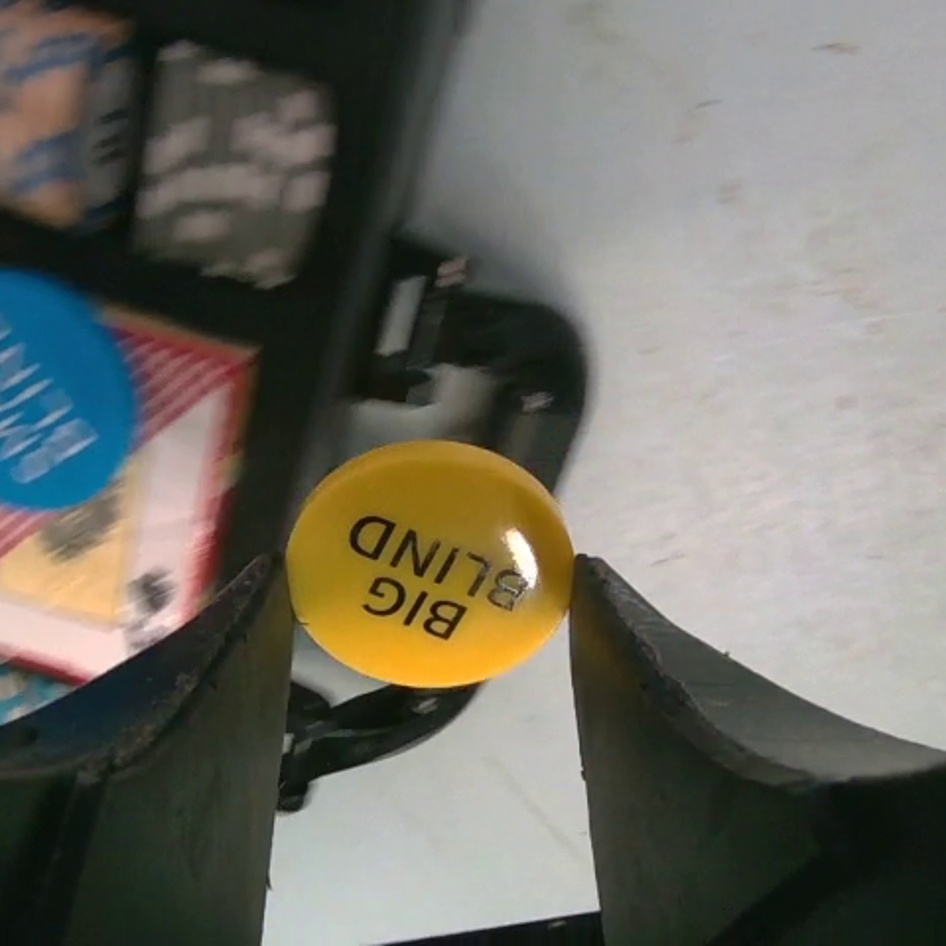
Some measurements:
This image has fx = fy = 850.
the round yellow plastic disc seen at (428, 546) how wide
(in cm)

Roughly 4.8 cm.

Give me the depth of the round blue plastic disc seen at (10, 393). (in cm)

Roughly 16.9 cm.

